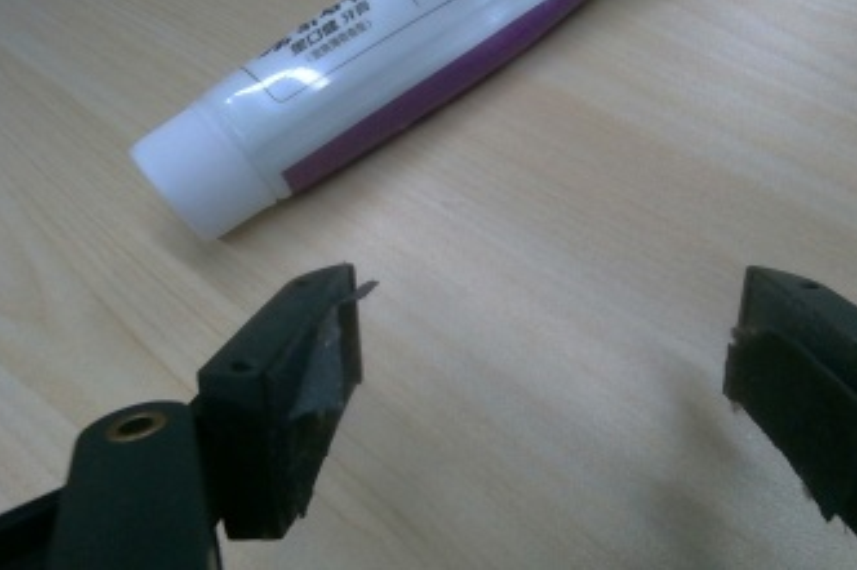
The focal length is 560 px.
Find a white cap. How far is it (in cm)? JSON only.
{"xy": [189, 158], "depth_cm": 12.3}
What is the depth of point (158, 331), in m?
0.13
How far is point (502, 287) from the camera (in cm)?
13.4
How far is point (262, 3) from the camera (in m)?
0.18
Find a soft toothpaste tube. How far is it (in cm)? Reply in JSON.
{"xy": [453, 11], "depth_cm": 14.4}
